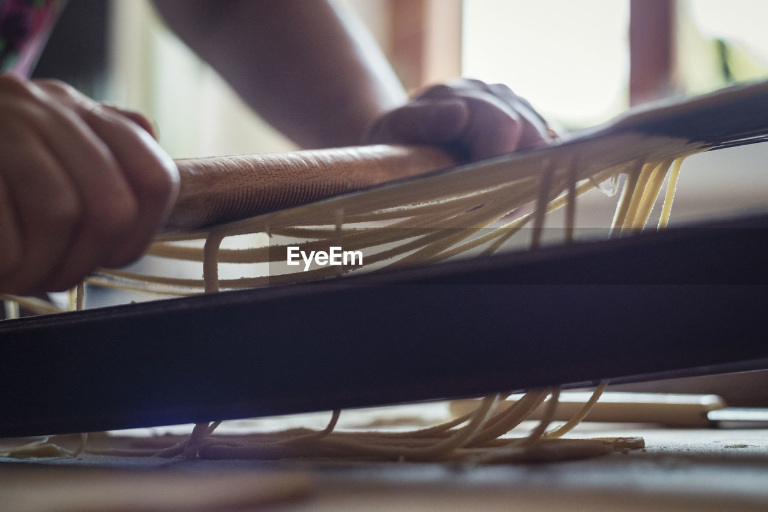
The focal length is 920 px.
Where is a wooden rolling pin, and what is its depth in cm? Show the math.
Pixel: (288, 180)
Edge pixels: (177, 200), (447, 155)
Apparent size = sqrt((447 - 177)**2 + (200 - 155)**2) = 274 px
Real size ~ 16.0 cm
Distance = focal length * real size / apparent size = 920 * 16.0 / 274 = 53.7 cm
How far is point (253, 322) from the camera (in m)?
0.476
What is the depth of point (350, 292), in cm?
46.4
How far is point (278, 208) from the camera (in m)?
0.550
